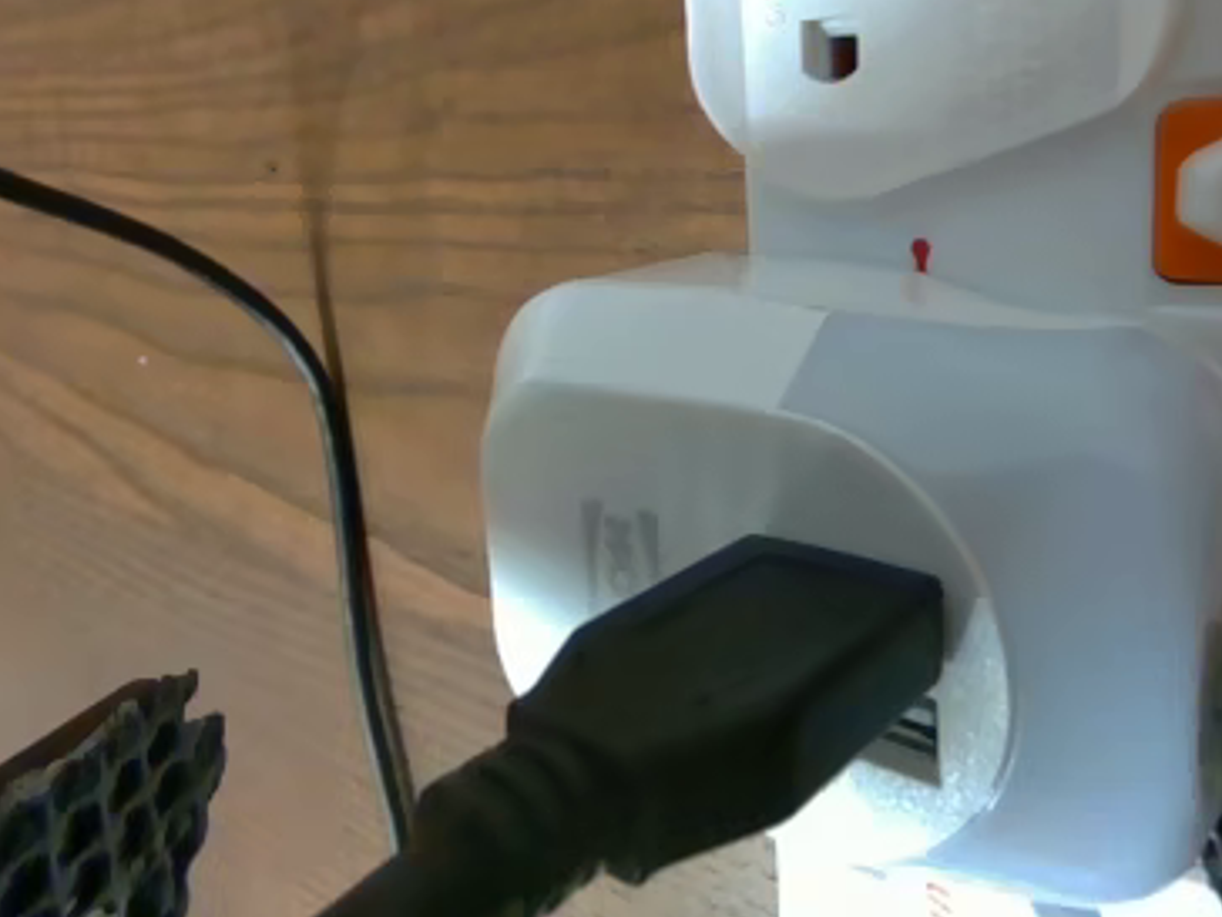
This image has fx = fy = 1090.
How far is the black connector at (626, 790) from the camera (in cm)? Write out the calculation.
Real size ≈ 1.3 cm
Edges: (555, 659), (667, 866)
Size in the image = √((667 − 555)² + (866 − 659)²) = 235 px
Depth = focal length × real size / size in the image = 1090 × 1.3 / 235 = 6.0 cm
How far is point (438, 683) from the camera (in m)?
0.219
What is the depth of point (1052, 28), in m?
0.093
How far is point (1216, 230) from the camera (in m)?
0.091
